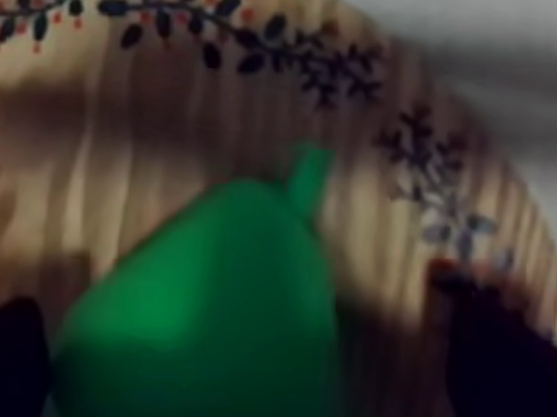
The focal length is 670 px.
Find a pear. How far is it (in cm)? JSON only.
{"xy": [196, 397], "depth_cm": 12.2}
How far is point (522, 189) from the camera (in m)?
0.16
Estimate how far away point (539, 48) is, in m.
0.18
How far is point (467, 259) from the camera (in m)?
0.16
